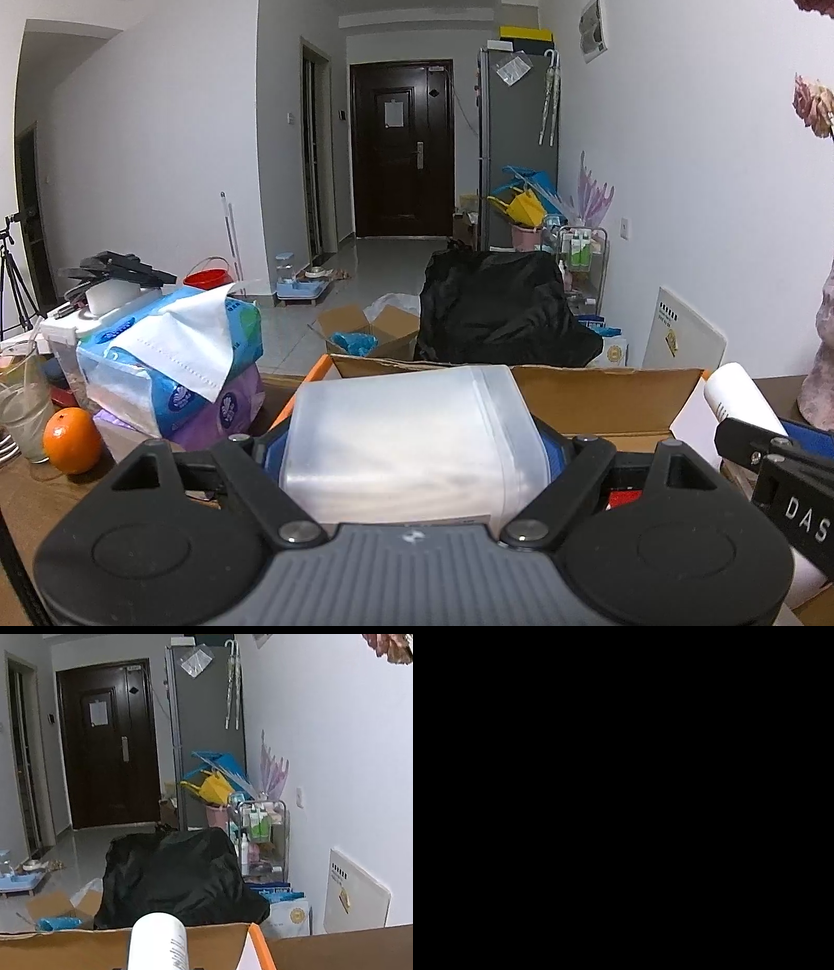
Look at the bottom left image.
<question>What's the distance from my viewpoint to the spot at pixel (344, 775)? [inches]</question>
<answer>Roughly 46.1 in.</answer>
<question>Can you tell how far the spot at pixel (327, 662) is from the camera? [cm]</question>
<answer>The depth is 120.0 cm.</answer>
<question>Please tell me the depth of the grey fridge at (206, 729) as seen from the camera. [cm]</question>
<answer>The depth is 273.0 cm.</answer>
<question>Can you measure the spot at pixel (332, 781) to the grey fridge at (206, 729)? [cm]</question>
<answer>Roughly 158.6 cm.</answer>
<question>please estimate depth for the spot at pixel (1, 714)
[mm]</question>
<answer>Maybe 2713 mm.</answer>
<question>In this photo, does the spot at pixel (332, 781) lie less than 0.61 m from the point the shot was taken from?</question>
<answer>nope</answer>
